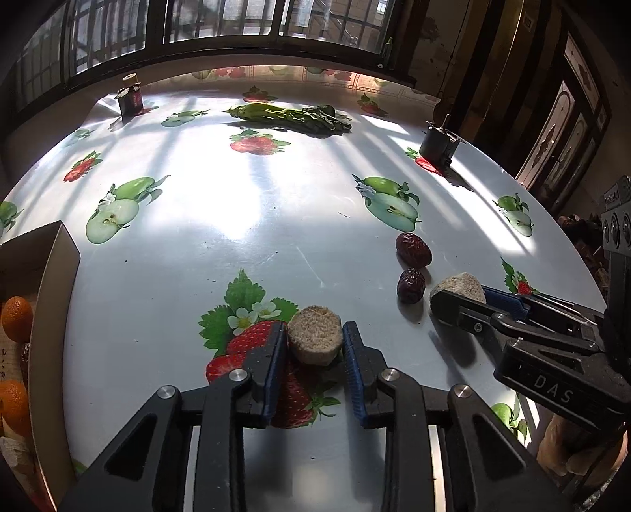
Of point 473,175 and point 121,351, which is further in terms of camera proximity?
point 473,175

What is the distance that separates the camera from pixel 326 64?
85.9 cm

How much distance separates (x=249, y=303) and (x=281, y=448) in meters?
0.083

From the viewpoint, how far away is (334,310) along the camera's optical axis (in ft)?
0.474

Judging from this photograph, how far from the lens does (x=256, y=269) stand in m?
0.152

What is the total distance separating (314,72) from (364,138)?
271mm

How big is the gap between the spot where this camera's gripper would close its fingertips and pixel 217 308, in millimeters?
56

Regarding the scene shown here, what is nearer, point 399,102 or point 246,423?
point 246,423

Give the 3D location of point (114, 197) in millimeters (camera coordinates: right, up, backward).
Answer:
(-198, 67, -172)

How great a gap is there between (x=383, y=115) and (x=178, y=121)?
1.446 feet

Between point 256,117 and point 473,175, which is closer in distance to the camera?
point 256,117

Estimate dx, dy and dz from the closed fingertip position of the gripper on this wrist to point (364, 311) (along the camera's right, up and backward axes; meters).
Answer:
(0.032, 0.006, -0.017)

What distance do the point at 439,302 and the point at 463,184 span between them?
0.950 ft

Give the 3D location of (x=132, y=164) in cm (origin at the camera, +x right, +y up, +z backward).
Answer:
(-21.8, 12.2, -21.1)

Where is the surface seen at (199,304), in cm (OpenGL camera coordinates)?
(-6.7, -2.3, -13.0)

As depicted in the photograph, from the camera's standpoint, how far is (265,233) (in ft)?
0.568

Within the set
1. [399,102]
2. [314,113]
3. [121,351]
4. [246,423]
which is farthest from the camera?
[399,102]

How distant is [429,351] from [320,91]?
55.9 centimetres

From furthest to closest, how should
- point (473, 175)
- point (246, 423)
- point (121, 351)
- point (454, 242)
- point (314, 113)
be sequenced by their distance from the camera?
point (473, 175)
point (314, 113)
point (454, 242)
point (121, 351)
point (246, 423)

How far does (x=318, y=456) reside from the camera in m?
0.090

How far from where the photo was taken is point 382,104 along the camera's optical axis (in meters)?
0.492

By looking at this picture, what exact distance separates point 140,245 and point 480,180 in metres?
0.506

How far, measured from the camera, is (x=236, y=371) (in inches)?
3.08

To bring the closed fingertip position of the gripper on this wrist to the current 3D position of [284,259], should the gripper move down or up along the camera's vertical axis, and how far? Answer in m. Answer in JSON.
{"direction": "up", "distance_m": 0.039}

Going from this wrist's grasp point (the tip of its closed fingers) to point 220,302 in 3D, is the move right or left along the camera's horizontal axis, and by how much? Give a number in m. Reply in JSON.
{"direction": "left", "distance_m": 0.055}

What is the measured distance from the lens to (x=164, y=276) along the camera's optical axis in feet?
0.445

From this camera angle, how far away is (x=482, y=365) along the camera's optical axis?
0.439ft
